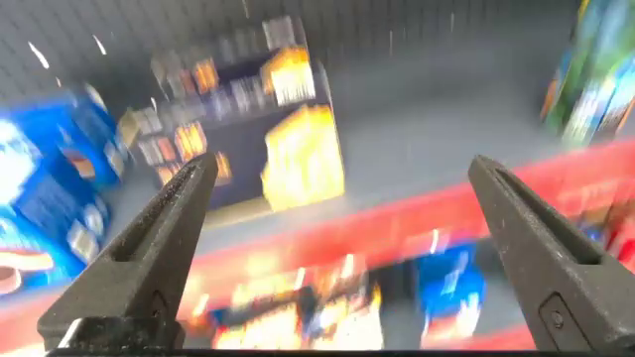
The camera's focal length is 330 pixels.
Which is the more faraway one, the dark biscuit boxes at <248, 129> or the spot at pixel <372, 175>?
spot at pixel <372, 175>
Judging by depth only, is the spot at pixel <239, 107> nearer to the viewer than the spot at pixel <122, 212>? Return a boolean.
True
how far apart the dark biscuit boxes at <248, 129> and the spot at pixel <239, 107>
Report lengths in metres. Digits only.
0.018
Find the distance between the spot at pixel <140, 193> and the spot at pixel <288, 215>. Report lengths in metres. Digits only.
0.170
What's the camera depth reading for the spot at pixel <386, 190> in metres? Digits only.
0.282
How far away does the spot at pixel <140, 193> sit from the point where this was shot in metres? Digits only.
0.330
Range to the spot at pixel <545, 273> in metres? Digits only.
0.080
